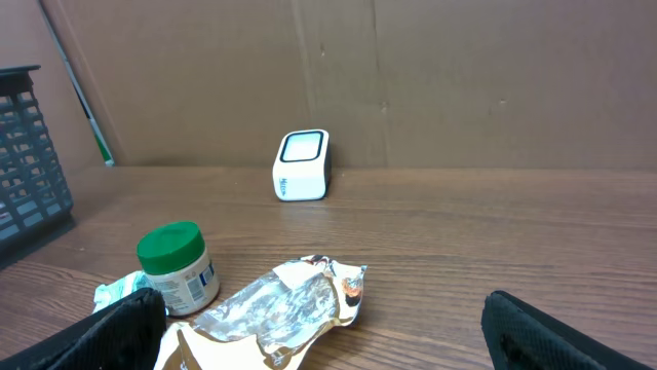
Along the gripper's pointing direction, the jar lies ahead of the fingertips by 19.7 cm.
Compared with the jaws, the jar is off to the left.
